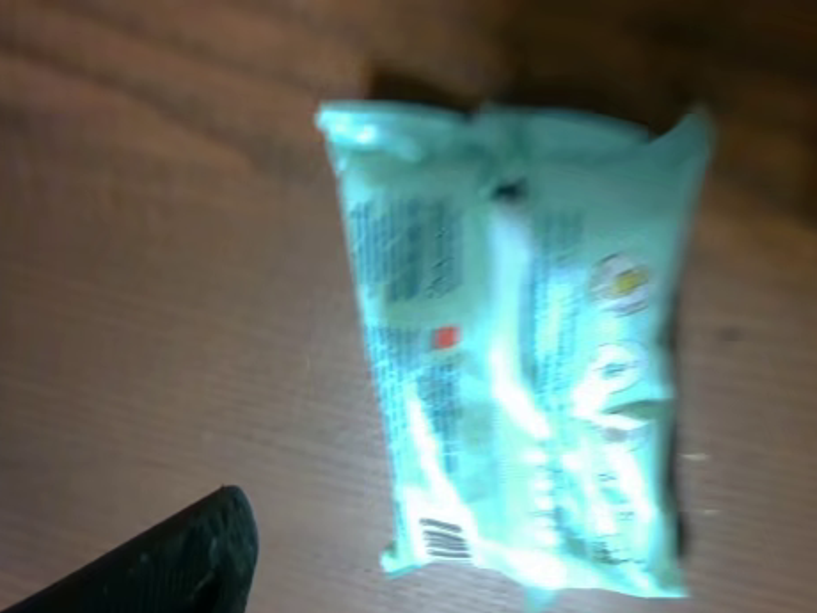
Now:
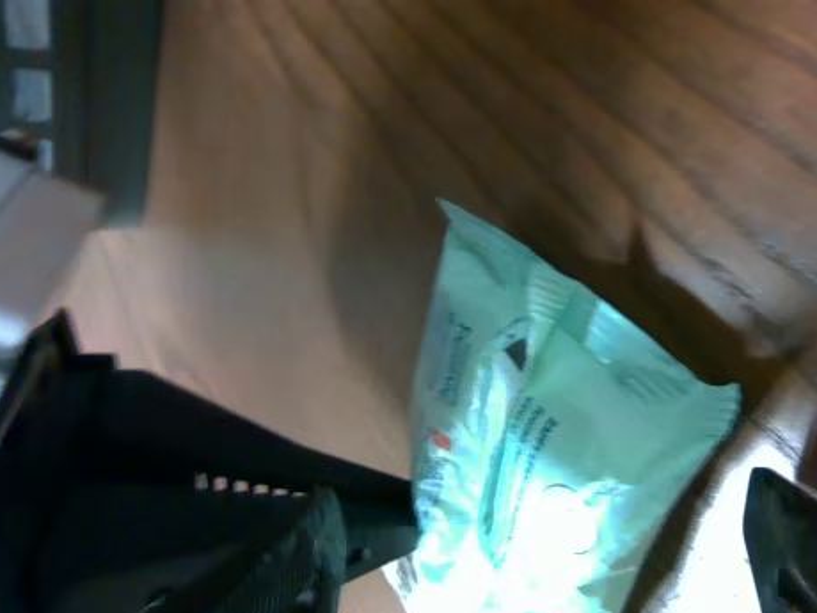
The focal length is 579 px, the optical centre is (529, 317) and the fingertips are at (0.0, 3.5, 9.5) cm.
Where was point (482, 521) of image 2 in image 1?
[525, 378]
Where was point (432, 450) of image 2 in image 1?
[431, 359]
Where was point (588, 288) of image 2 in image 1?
[511, 112]
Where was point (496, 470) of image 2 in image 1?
[530, 308]
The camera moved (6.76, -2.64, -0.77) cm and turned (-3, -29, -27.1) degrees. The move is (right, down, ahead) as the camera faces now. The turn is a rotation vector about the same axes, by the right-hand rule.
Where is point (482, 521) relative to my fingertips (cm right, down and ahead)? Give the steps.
In image 1: (525, 378)
Lens distortion: small
With the camera's turn undone = (525, 378) rotated by (3, 29, 27.1) degrees = (806, 419)
Parallax in x = 806 − 482 = 324 px
Pixels from centre = 806 − 529 = 277 px
Depth = (focal length × move right − pixels from centre × move ahead) ÷ parallax = (579 × 6.76 − 277 × (-0.77)) ÷ 324 = (3914.04 − (-213.29)) ÷ 324 = 4127.33 ÷ 324 = 12.7 cm
Right of the camera = (x − centre x) × depth ÷ focal length = (482 − 529) × 12.7 ÷ 579 = -1.0 cm
Down from the camera = (y − centre y) × depth ÷ focal length = (521 − 317) × 12.7 ÷ 579 = 4.5 cm
From the fingertips = (right, down, depth) − fingertips = (-1.0, 4.5, 12.7) − (0.0, 3.5, 9.5) = (-1.0, 1.0, 3.2) cm
Between the fingers? no
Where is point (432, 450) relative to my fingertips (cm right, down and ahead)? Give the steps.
In image 1: (431, 359)
Lens distortion: small
With the camera's turn undone = (431, 359) rotated by (3, 29, 27.1) degrees = (720, 350)
Parallax in x = 720 − 432 = 288 px
Pixels from centre = 720 − 529 = 191 px
Depth = (focal length × move right − pixels from centre × move ahead) ÷ parallax = (579 × 6.76 − 191 × (-0.77)) ÷ 288 = (3914.04 − (-147.07)) ÷ 288 = 4061.11 ÷ 288 = 14.1 cm
Right of the camera = (x − centre x) × depth ÷ focal length = (432 − 529) × 14.1 ÷ 579 = -2.4 cm
Down from the camera = (y − centre y) × depth ÷ focal length = (450 − 317) × 14.1 ÷ 579 = 3.2 cm
From the fingertips = (right, down, depth) − fingertips = (-2.4, 3.2, 14.1) − (0.0, 3.5, 9.5) = (-2.4, -0.3, 4.6) cm
Between the fingers? no
